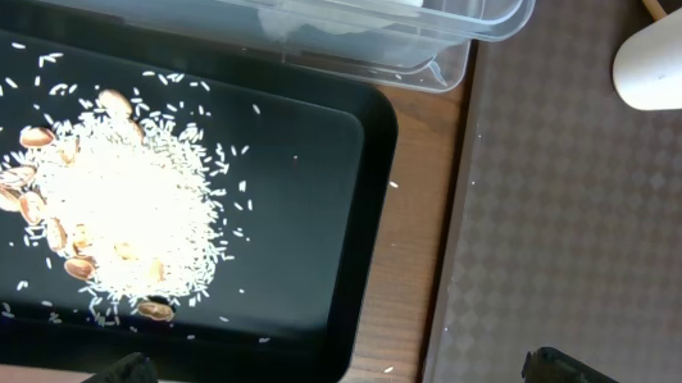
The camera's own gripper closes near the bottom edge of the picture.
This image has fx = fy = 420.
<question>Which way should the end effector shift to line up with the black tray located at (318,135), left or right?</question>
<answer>left</answer>
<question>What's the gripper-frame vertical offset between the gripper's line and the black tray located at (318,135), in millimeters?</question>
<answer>up 6 millimeters</answer>
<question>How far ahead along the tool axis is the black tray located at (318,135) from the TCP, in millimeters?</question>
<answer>200 millimeters</answer>
